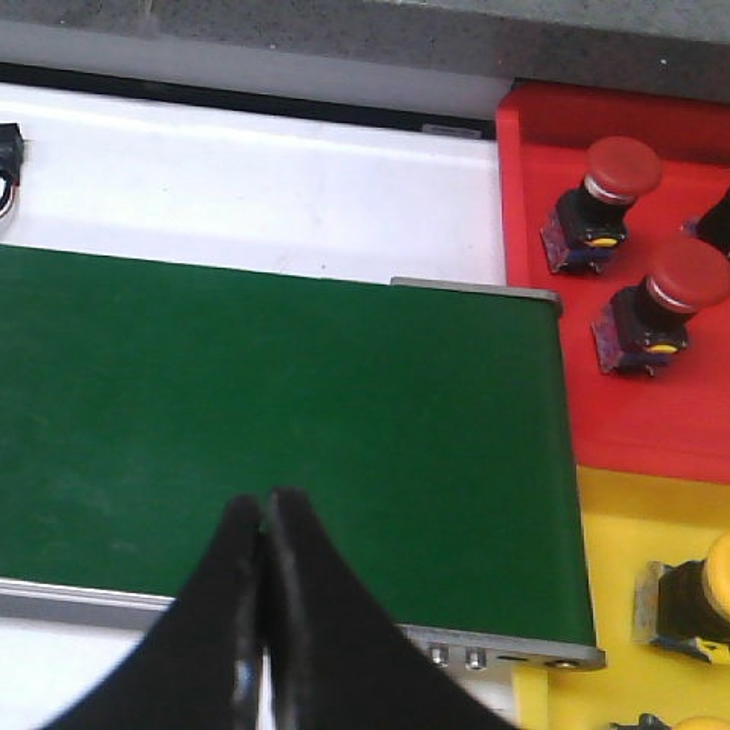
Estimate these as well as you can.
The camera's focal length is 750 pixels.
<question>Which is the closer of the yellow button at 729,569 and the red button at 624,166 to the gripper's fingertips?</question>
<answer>the yellow button</answer>
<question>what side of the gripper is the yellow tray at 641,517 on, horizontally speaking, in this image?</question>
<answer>right</answer>
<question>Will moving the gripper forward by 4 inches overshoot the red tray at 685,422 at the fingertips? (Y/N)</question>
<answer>N</answer>
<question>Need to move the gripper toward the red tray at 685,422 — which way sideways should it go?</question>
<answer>right</answer>
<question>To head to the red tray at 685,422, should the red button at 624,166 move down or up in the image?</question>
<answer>down</answer>
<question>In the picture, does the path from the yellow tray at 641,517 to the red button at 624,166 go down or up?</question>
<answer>up</answer>
